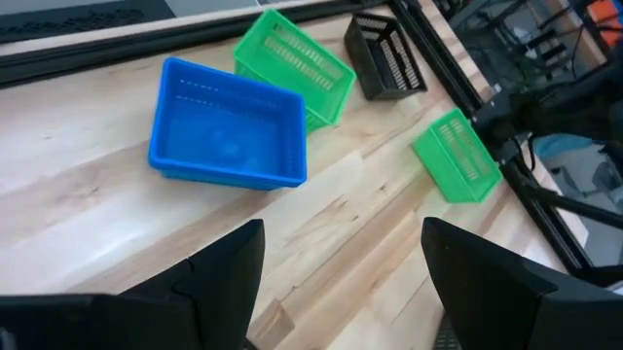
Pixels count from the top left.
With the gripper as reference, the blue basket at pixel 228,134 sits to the left.
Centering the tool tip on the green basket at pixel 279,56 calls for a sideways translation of 6.2 centimeters to the left.
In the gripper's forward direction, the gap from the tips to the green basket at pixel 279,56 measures 39.1 centimeters.
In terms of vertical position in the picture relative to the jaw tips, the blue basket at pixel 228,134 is further up.
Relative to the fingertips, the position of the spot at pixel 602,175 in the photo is higher.
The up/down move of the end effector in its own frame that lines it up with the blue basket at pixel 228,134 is 2.4 centimeters down.
